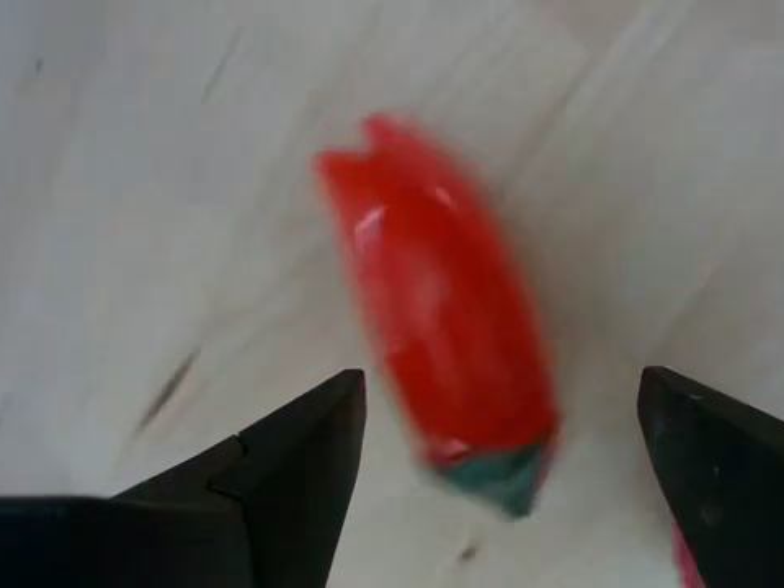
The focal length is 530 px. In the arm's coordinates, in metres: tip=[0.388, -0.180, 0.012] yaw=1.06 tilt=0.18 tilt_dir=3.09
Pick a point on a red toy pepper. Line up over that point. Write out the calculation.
Red toy pepper: at (445, 325)
Spot straight below the gripper: (490, 392)
Error right in the image ~ -0.008 m
Error up in the image ~ 0.018 m
Image right, in the arm's axes = (cos(yaw), sin(yaw)) = (cos(1.06), sin(1.06)) = (0.489, 0.872)
Image up, in the arm's axes = (-sin(yaw), cos(yaw)) = (-0.872, 0.489)
Move = error right * image right + error up * image up = -0.008 * (0.489, 0.872) + 0.018 * (-0.872, 0.489) = (-0.020, 0.002) m
Goal = tip + move = (0.388, -0.180) + (-0.020, 0.002) = (0.368, -0.178) m
Length of the move = sqrt((-0.020)**2 + 0.002**2) = 0.02010 m
Lined up before the move (within 0.02 m)? 0.02010 >= 0.02, so no
